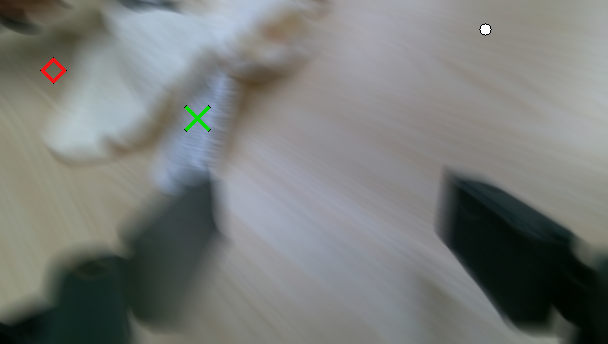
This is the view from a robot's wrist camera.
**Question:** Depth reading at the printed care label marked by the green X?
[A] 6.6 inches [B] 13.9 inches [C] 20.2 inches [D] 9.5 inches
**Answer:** [A]

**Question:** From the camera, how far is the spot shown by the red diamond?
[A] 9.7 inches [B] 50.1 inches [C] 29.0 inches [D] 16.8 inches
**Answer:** [A]

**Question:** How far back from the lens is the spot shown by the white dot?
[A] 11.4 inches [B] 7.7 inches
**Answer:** [B]

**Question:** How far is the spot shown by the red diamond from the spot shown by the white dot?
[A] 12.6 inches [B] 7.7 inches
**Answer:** [A]

